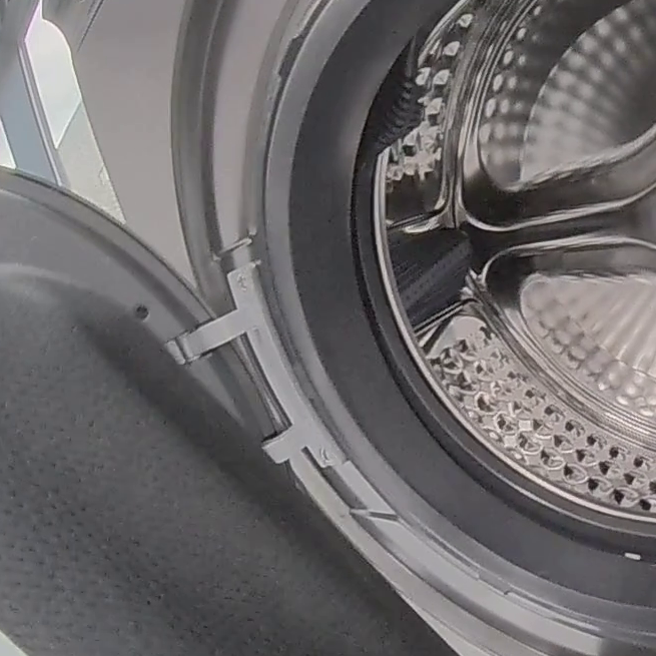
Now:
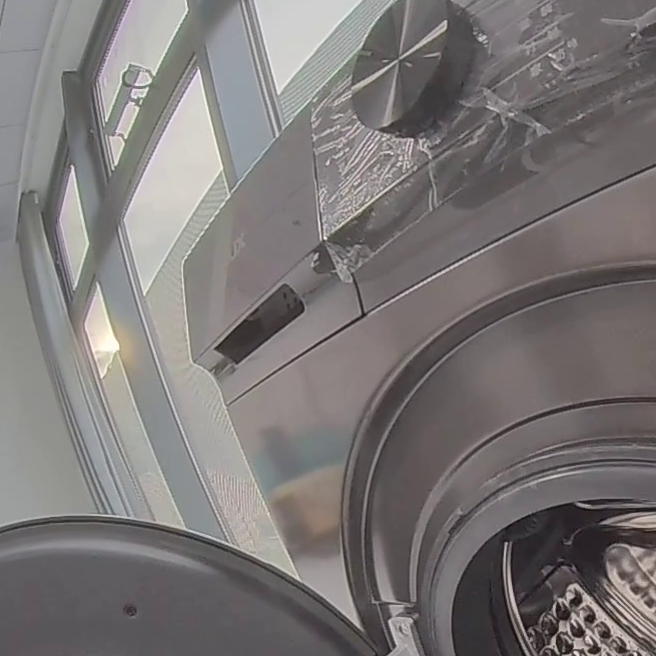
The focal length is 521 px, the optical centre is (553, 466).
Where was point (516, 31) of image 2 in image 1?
out of view
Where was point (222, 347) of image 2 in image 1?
out of view
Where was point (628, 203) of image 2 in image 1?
out of view
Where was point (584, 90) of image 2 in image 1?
out of view
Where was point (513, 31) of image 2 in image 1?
out of view
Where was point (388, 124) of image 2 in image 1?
out of view
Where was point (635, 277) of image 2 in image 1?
out of view
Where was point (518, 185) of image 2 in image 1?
out of view
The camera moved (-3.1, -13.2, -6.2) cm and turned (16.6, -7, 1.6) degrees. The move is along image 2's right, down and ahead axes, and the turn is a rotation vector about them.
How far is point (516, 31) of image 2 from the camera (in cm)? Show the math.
Match in image 1: out of view, so can't triangulate
Depth by eye ≈ 14.8 cm
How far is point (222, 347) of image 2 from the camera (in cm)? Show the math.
Match in image 1: out of view, so can't triangulate
Depth by eye ≈ 31.8 cm
